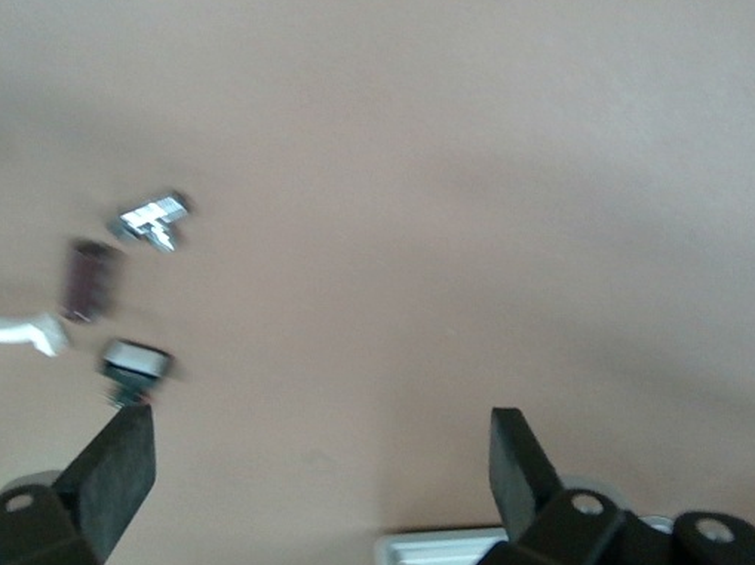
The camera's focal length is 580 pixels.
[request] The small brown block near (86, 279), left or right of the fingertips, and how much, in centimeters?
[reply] Left: 20.4 centimeters.
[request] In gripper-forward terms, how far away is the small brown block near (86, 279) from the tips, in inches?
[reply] 11.3 inches.
